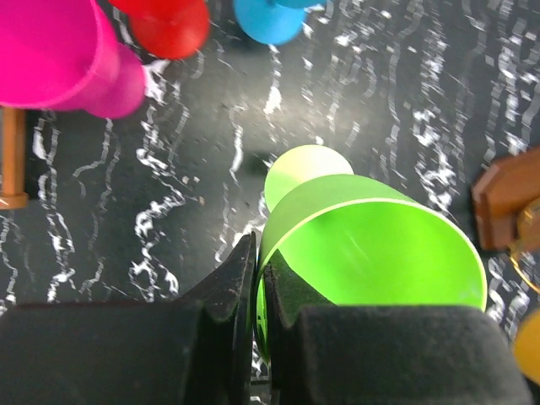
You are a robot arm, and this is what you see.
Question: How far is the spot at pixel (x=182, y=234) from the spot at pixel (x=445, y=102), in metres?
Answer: 0.34 metres

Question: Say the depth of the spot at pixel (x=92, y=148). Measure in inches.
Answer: 13 inches

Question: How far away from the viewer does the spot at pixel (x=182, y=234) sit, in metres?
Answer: 0.37 metres

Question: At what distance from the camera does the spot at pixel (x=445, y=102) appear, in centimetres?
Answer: 39 centimetres

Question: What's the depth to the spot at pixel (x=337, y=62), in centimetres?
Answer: 36 centimetres

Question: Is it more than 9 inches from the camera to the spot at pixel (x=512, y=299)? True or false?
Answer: true

